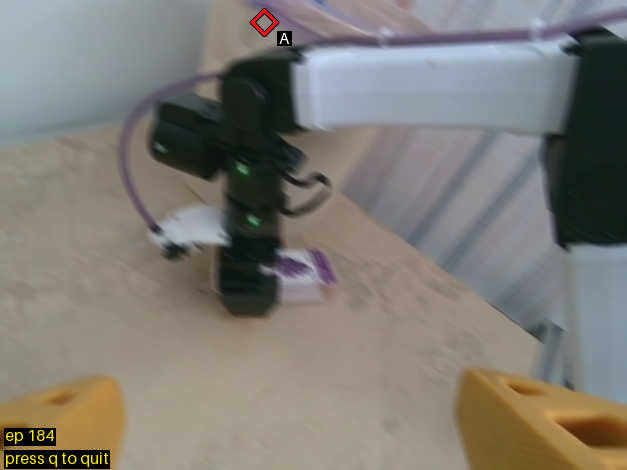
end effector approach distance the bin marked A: 404 mm
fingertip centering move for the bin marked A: left: 21 mm and up: 69 mm
